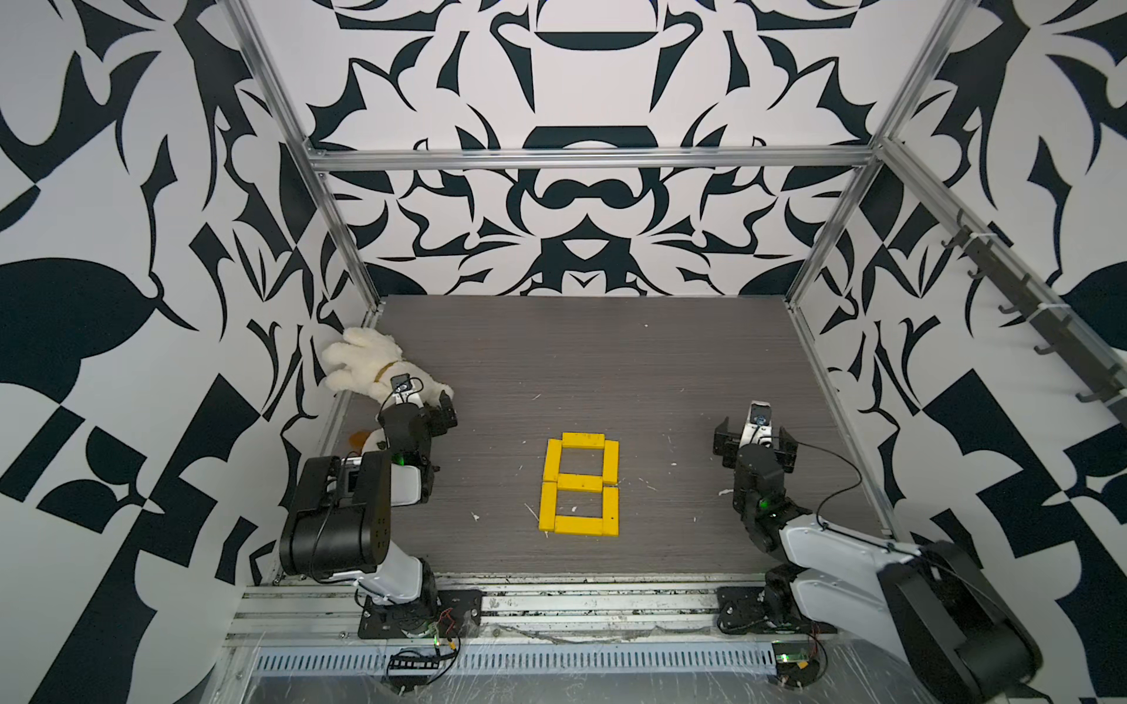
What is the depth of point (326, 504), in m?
0.518
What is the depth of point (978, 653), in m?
0.417
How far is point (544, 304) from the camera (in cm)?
123.9
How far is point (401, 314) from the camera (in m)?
1.227
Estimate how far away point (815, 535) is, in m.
0.586
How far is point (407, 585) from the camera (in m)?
0.635
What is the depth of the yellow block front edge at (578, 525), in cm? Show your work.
Physical size: about 9.2 cm
Edges: (554, 525), (603, 525)
Size in pixels = 603 - 554 = 49 px
Focal length: about 440 px
Depth = focal length * physical size / size in pixels = 440 * 9.2 / 49 = 82.6 cm
